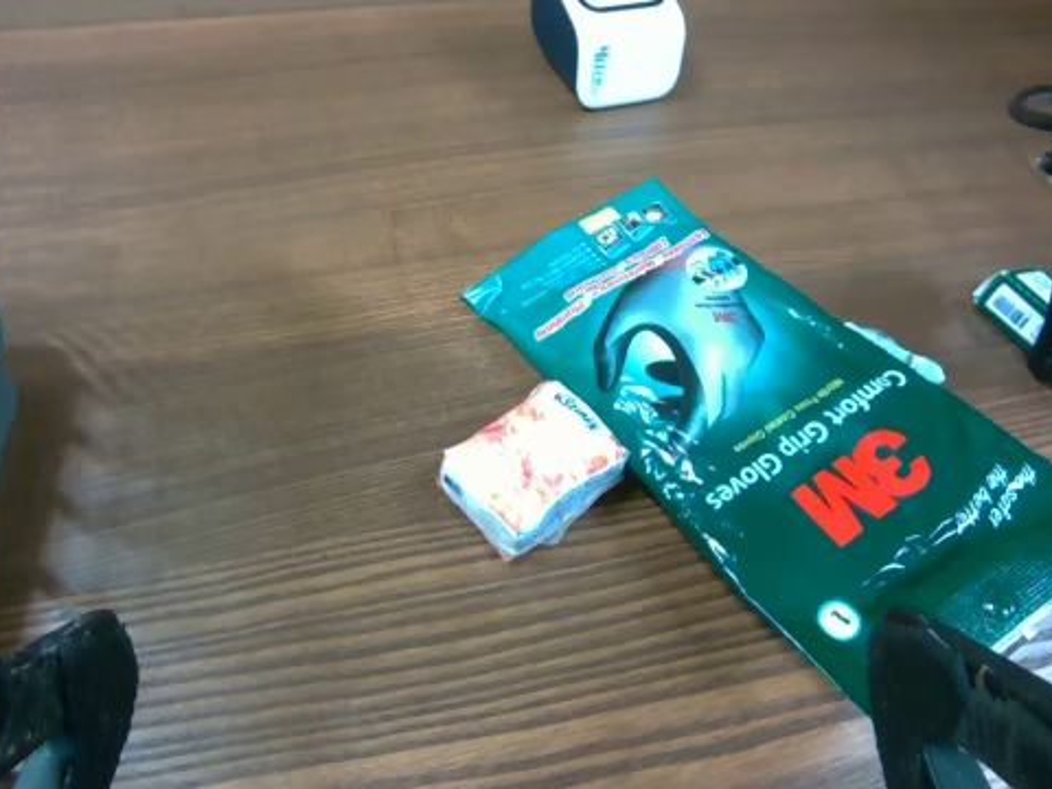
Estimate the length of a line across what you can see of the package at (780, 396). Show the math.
Actual size ≈ 30.2 cm
Edge pixels: (589, 215), (1027, 632)
Size in the image = √((1027 − 589)² + (632 − 215)²) = 605 px
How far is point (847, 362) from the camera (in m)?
0.36
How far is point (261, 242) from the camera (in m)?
0.42
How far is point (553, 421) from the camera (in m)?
0.32
